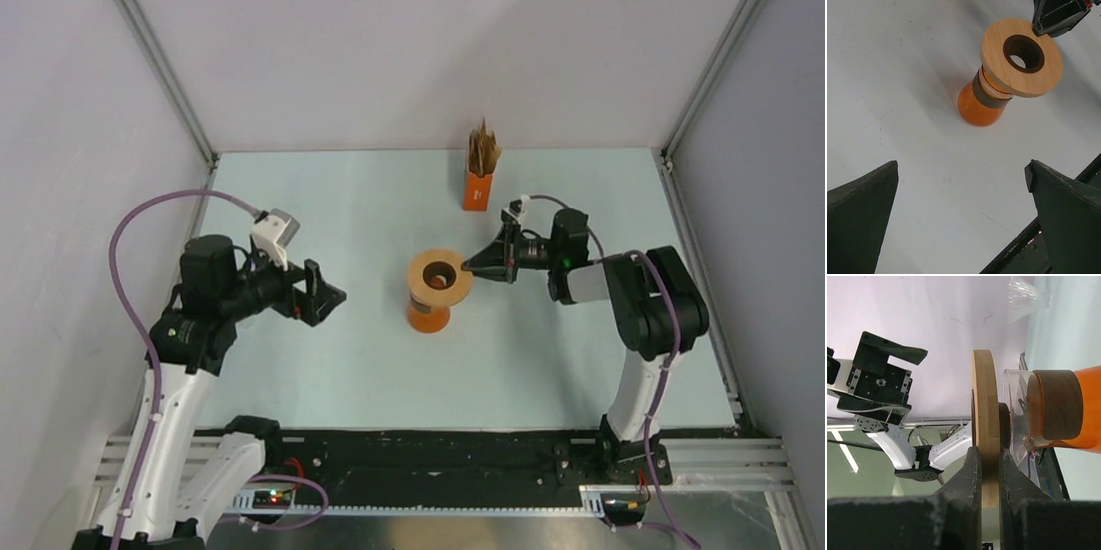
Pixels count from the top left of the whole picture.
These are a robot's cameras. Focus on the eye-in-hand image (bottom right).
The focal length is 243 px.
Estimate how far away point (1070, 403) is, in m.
0.18
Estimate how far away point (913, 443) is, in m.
1.05
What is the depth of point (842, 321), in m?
0.72
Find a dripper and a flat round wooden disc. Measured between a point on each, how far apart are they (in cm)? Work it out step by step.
Dripper: pixel (1026, 296), depth ~ 50.6 cm
Flat round wooden disc: pixel (981, 392), depth ~ 13.3 cm
Offset across the image ~ 26.4 cm
Depth offset = 50.6 - 13.3 = 37.3 cm
Distance = sqrt(offset across the image**2 + depth offset**2) = sqrt(26.4**2 + 37.3**2) = 45.7 cm
